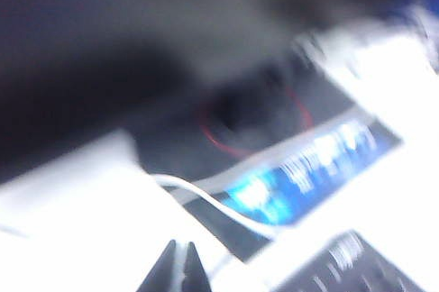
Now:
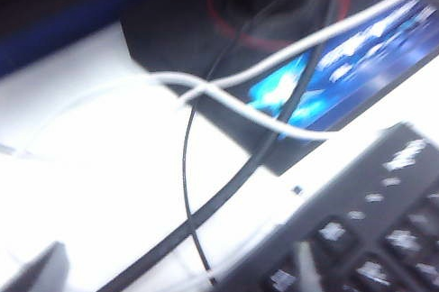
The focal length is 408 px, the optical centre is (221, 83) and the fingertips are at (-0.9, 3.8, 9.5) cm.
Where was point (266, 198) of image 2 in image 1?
[240, 283]
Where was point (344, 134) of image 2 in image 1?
[297, 229]
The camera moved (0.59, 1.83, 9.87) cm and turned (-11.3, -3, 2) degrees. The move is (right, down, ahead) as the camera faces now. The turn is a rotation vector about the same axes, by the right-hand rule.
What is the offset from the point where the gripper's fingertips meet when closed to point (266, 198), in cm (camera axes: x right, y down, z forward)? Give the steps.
Match in image 1: (240, 283)
Lens distortion: small, but the point shifts too little to triangulate reliably
Depth by eye ~ 25.7 cm
Right of the camera = (x - centre x) * depth / focal length = (266 - 221) * 25.7 / 408 = 2.8 cm
Down from the camera = (y - centre y) * depth / focal length = (198 - 83) * 25.7 / 408 = 7.2 cm
From the fingertips = (right, down, depth) - fingertips = (2.8, 7.2, 25.7) - (-0.9, 3.8, 9.5) = (3.7, 3.4, 16.2) cm
If I closed now, would that point be between the fingertips? no
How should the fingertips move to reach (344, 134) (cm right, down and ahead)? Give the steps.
Match in image 1: (297, 229)
Lens distortion: small
Corrected for the turn = (297, 229) rotated by (11.3, 3, -2) degrees = (319, 141)
Shift in x = 319 - 344 = -25 px
Pixels from centre = 319 - 221 = 98 px
Depth = (focal length * move right - pixels from centre * move ahead) / shift = (408 * 0.59 - 98 * 9.87) / (-25) = (240.72 - 967.26) / (-25) = -726.54 / (-25) = 29.1 cm
Right of the camera = (x - centre x) * depth / focal length = (344 - 221) * 29.1 / 408 = 8.8 cm
Down from the camera = (y - centre y) * depth / focal length = (134 - 83) * 29.1 / 408 = 3.6 cm
From the fingertips = (right, down, depth) - fingertips = (8.8, 3.6, 29.1) - (-0.9, 3.8, 9.5) = (9.7, -0.2, 19.6) cm
If I closed now, would that point be between the fingertips? no
